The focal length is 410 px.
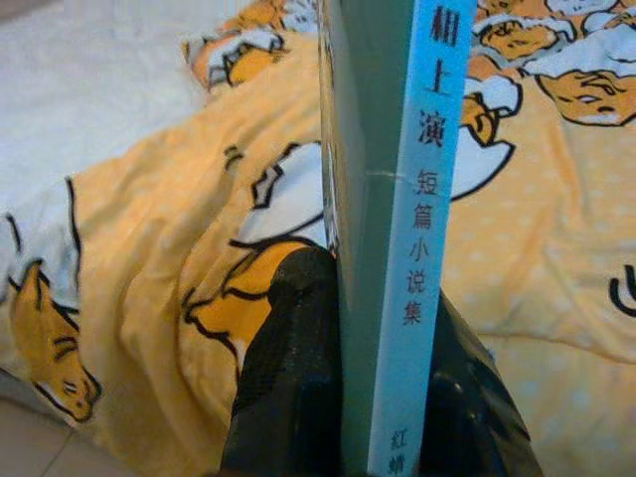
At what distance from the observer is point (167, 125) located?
1.773ft

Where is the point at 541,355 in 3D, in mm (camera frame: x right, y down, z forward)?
(143, 75, 263)

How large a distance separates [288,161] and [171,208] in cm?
11.5

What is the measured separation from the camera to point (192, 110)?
1.844 ft

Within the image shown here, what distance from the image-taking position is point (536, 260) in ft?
0.983

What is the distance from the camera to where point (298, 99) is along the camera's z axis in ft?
1.353

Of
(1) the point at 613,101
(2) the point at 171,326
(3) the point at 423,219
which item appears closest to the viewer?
(3) the point at 423,219

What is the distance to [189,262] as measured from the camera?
0.341 m

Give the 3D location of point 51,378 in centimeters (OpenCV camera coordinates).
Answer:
(-27.1, 13.8, 40.5)

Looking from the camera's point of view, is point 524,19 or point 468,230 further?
point 524,19

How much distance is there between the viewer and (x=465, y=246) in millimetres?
319

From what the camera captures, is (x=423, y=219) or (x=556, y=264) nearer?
(x=423, y=219)

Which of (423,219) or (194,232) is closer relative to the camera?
(423,219)

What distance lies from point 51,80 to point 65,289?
0.549 meters

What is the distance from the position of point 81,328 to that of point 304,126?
269 mm

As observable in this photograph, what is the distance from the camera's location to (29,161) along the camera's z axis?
527 mm

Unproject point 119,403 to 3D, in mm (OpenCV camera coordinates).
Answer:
(-184, 150, 369)

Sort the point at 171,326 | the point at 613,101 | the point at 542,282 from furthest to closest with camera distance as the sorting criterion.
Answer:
the point at 613,101, the point at 171,326, the point at 542,282

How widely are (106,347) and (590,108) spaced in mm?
527

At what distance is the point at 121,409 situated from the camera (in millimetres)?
372

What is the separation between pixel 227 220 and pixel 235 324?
92 mm

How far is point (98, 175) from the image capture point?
0.436m

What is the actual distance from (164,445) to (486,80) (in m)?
0.536
